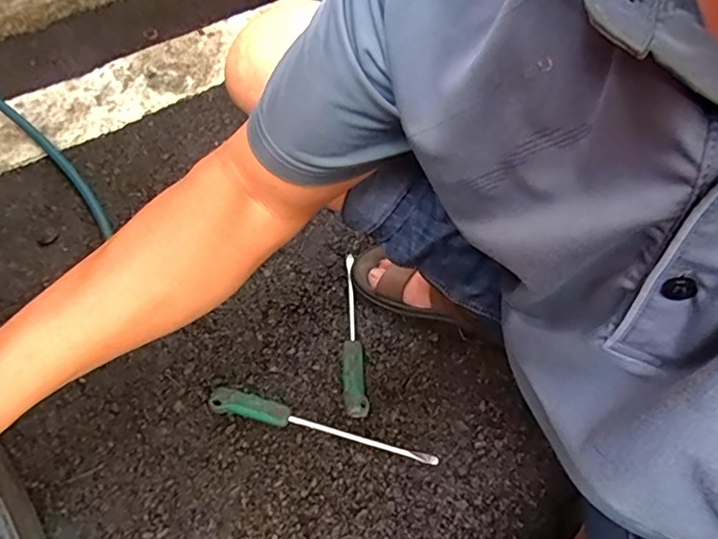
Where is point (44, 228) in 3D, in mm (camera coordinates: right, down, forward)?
(-445, -58, 771)

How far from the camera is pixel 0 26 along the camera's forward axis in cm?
95.1

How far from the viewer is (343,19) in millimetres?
284

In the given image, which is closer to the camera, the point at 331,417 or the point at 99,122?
the point at 331,417

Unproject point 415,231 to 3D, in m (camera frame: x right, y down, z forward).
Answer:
(0.046, -0.031, 0.437)

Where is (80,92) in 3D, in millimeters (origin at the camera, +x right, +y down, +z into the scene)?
(-465, -295, 909)

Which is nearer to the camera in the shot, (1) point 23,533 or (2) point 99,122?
(1) point 23,533

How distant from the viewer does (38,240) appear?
0.76 metres

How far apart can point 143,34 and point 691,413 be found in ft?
3.50

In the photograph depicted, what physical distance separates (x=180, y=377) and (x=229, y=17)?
69.0cm

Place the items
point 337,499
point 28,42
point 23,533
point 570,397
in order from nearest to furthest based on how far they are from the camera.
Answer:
point 570,397 < point 23,533 < point 337,499 < point 28,42

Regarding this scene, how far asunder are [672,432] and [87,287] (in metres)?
0.32

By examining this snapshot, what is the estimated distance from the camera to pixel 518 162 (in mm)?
245

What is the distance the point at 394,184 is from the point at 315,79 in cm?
13.0

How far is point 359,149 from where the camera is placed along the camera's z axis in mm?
333

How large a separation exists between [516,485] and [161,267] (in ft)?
1.54

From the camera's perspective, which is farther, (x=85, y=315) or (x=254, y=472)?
(x=254, y=472)

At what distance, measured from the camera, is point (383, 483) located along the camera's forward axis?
24.20 inches

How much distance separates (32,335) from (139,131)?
64.1 centimetres

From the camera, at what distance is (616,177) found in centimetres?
19.4

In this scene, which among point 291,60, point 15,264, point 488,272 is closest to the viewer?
point 291,60

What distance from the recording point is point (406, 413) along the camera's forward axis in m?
0.66

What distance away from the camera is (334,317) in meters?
0.72
